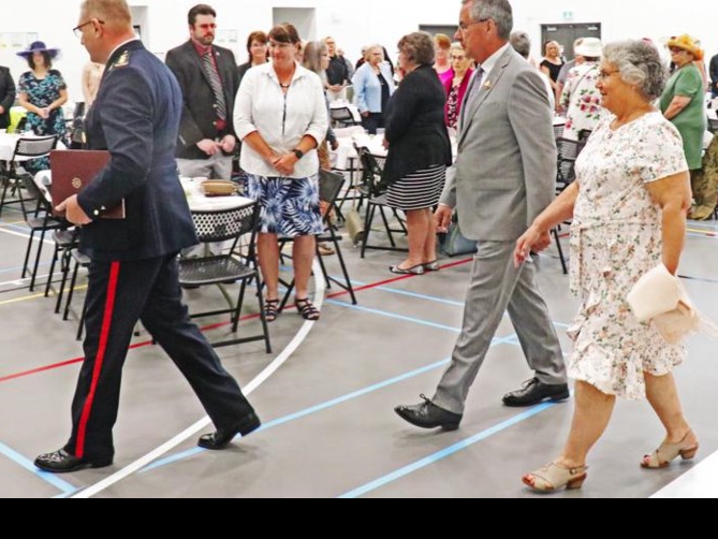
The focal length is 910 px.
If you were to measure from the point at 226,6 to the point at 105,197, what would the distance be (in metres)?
14.1

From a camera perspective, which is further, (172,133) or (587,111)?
(587,111)

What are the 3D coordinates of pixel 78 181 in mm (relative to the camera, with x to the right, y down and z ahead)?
(-937, -293, 3036)

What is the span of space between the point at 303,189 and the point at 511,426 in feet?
6.60

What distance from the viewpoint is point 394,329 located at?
509 cm

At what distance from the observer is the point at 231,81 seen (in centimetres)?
583

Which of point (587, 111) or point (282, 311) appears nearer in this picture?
point (282, 311)

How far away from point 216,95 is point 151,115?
2756 mm

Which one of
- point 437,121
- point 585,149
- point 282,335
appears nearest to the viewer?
point 585,149

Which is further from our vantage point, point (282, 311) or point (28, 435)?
point (282, 311)

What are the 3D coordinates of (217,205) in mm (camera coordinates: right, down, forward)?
(-713, -321, 4581)

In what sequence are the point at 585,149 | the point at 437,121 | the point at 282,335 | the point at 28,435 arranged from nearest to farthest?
the point at 585,149
the point at 28,435
the point at 282,335
the point at 437,121

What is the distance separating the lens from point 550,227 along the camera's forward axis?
3.25 m

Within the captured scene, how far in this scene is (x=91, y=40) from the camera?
3093 mm

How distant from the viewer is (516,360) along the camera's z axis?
4.55 metres

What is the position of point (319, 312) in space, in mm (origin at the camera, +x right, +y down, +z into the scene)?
(-230, 251, 5301)

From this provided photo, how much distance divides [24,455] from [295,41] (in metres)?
2.65

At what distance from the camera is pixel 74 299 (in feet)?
19.0

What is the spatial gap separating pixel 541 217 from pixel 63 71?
1273 cm

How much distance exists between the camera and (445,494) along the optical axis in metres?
3.15

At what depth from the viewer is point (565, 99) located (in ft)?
26.4

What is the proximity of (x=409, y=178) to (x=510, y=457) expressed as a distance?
3047mm

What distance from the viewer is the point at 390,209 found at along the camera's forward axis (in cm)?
908
